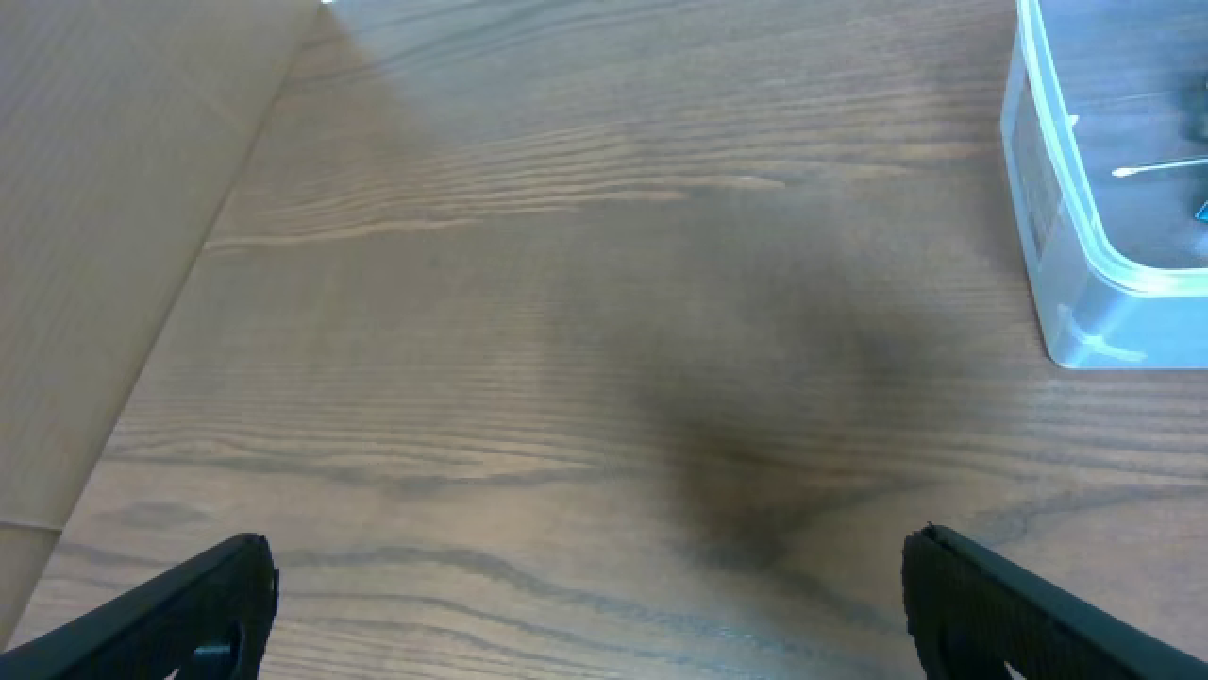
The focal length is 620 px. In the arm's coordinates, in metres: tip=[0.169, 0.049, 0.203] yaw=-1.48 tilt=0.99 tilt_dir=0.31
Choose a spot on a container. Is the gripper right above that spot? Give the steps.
Container: at (1105, 104)
Spot straight below the gripper: (753, 636)
Offset right in the picture ≈ 0.220 m
Offset up in the picture ≈ 0.262 m
Picture right, in the arm's axes = (cos(yaw), sin(yaw)) = (cos(-1.48), sin(-1.48)) = (0.091, -0.996)
Picture up, in the arm's axes = (-sin(yaw), cos(yaw)) = (0.996, 0.091)
Move = offset right · picture right + offset up · picture up = 0.220 · (0.091, -0.996) + 0.262 · (0.996, 0.091) = (0.281, -0.195) m
Target = tip + move = (0.169, 0.049) + (0.281, -0.195) = (0.450, -0.146) m
Distance to move = √(0.281² + (-0.195)²) = 0.342 m
Lined up (within 0.02 m)? 0.342 ≥ 0.02, so no
